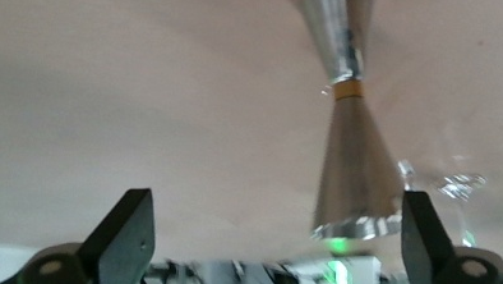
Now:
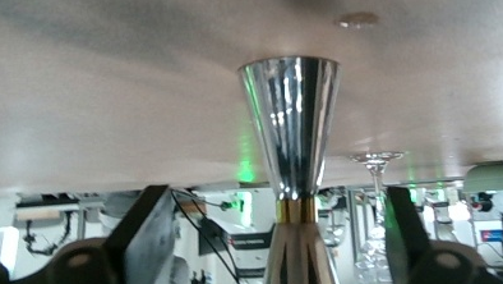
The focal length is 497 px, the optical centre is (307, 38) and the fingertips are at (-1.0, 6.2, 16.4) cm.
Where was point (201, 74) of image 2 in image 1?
[272, 15]
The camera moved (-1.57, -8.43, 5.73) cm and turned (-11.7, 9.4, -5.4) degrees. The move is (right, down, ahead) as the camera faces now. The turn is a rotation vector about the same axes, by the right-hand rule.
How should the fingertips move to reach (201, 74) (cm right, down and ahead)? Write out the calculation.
Match in image 1: (272, 15)
Lens distortion: small
Without the rotation = (272, 15) rotated by (11.7, -9.4, 5.4) degrees = (193, -99)
Parallax in y = -99 - 74 = -173 px
Pixels from centre = -99 - 38 = -137 px
Depth = (focal length · move down - pixels from centre · move ahead) / parallax = (497 · (-8.43) - (-137) · 5.73) / (-173) = (-4189.71 - (-785.01)) / (-173) = -3404.7 / (-173) = 19.7 cm
Right of the camera = (x - centre x) · depth / focal length = (201 - 307) · 19.7 / 497 = -4.2 cm
Down from the camera = (y - centre y) · depth / focal length = (74 - 38) · 19.7 / 497 = 1.4 cm
From the fingertips = (right, down, depth) - fingertips = (-4.2, 1.4, 19.7) - (-1.0, 6.2, 16.4) = (-3.2, -4.8, 3.3) cm
If I closed now, would that point be between the fingertips? no
